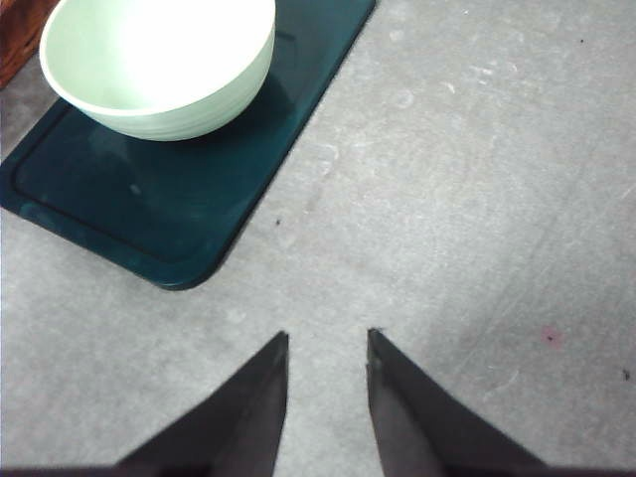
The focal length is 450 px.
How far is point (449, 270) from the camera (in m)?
0.246
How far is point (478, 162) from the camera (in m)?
0.271
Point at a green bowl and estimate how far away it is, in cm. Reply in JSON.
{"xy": [160, 70], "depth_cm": 30.1}
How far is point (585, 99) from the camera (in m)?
0.283
